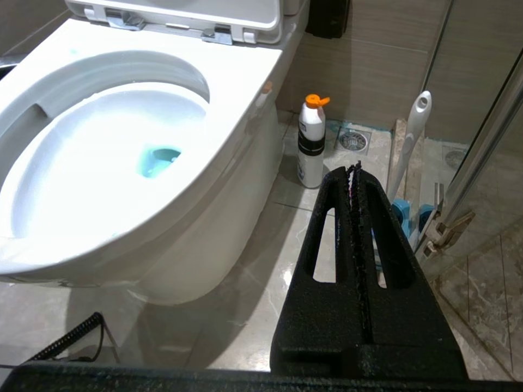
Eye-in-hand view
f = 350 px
<question>Horizontally in the image, is the white bottle on the left or the right of the toilet bowl at (127, 98)?</question>
<answer>right</answer>
<question>Would you say the white bottle is narrower than 10 centimeters?</question>
<answer>yes</answer>
